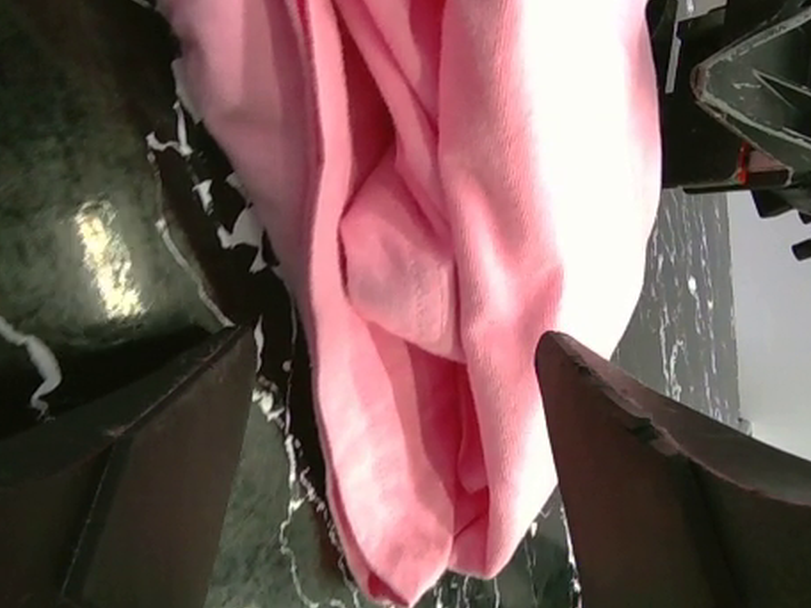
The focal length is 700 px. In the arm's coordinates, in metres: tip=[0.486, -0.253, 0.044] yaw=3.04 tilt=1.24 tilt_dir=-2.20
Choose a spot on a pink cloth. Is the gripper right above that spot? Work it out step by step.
Pink cloth: at (402, 4)
Spot straight below the gripper: (322, 346)
Offset right in the image ~ -0.010 m, after correcting for the viewing angle (in raw pixels, the point is right of the landing spot)
Offset up in the image ~ 0.070 m
Image right, in the arm's axes = (cos(yaw), sin(yaw)) = (cos(3.04), sin(3.04)) = (-0.995, 0.101)
Image up, in the arm's axes = (-sin(yaw), cos(yaw)) = (-0.101, -0.995)
Move = offset right * image right + offset up * image up = -0.010 * (-0.995, 0.101) + 0.070 * (-0.101, -0.995) = (0.003, -0.071) m
Goal = tip + move = (0.486, -0.253) + (0.003, -0.071) = (0.489, -0.324) m
Distance to move = sqrt(0.003**2 + (-0.071)**2) = 0.071 m
Lined up (within 0.02 m)? 0.071 >= 0.02, so no
